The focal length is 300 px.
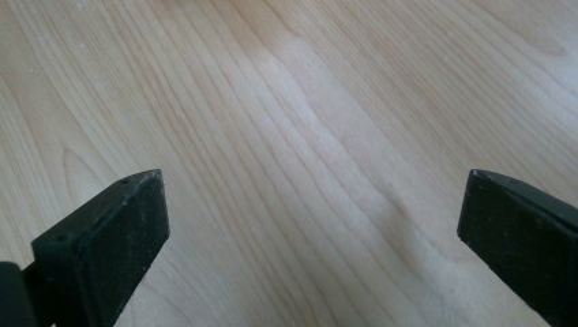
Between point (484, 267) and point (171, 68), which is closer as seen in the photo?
point (484, 267)

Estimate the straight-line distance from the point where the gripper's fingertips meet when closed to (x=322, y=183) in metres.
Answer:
0.022

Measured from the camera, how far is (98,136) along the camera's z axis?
0.146 m

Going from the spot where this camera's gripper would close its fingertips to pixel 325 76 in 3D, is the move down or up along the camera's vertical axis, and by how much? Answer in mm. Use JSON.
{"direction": "up", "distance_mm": 49}

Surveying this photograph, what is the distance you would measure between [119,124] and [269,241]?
0.309 feet

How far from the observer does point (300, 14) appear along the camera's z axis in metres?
0.153

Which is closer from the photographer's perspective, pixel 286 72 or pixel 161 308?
pixel 161 308

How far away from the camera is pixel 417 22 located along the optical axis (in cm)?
14.8

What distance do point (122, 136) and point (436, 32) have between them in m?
0.164

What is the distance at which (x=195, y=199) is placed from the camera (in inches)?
5.32

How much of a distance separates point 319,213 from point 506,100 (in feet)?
0.331

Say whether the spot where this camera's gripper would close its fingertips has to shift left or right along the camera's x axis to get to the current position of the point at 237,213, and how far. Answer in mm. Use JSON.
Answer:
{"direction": "left", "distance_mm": 31}

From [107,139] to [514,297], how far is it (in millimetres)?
193

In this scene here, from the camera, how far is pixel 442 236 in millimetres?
124

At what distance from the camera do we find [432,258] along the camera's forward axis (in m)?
0.123

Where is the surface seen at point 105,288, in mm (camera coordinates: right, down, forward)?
(-39, 27, 63)

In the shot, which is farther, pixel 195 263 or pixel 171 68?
pixel 171 68

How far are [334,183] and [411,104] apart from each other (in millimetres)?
52

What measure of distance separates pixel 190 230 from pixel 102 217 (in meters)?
0.071

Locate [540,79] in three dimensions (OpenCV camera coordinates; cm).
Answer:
(11.7, -3.9, 13.7)

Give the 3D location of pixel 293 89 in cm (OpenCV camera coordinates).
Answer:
(0.3, -3.6, 14.4)

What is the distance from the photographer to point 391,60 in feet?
0.472

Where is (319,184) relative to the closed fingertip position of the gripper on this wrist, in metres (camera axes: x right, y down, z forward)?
(0.005, 0.003, 0.020)

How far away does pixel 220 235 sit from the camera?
0.131 m

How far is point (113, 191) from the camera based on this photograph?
0.075 m
